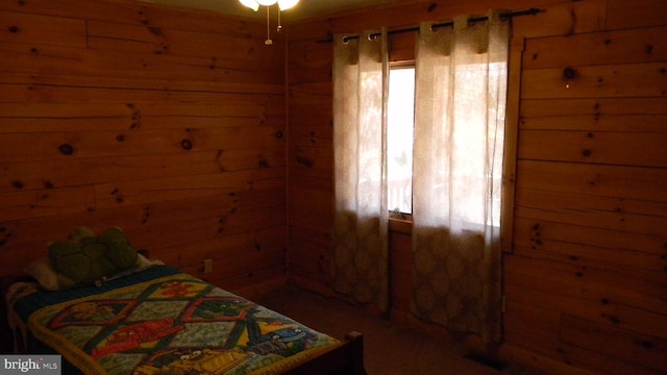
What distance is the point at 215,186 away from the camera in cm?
393

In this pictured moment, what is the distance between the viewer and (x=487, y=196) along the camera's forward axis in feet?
9.91

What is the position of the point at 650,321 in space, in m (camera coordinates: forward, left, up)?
(2.60, -1.59, -0.67)

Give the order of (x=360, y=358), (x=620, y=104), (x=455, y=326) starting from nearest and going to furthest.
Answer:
1. (x=360, y=358)
2. (x=620, y=104)
3. (x=455, y=326)

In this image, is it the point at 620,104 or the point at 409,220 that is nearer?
the point at 620,104

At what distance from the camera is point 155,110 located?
139 inches

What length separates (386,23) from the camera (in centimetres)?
354

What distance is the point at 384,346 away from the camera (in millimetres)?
3340

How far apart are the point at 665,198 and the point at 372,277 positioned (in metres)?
1.89

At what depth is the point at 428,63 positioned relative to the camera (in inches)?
127

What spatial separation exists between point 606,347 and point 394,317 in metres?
1.39

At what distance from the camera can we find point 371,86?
140 inches

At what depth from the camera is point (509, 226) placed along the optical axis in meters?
3.03

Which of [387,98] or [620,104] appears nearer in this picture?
[620,104]

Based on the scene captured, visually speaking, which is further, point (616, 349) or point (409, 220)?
point (409, 220)

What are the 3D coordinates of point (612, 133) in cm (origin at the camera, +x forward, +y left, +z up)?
(263, -141, 27)

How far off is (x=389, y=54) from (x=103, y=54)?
1.84 meters

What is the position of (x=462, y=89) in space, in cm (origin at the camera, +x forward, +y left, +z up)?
(305, -76, 58)

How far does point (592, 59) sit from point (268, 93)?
7.87 feet

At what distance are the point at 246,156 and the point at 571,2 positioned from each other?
2475 millimetres

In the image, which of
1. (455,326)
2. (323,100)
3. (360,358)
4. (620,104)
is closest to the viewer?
(360,358)

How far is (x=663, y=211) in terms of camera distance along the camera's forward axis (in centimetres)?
251

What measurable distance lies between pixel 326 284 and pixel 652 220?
240 centimetres
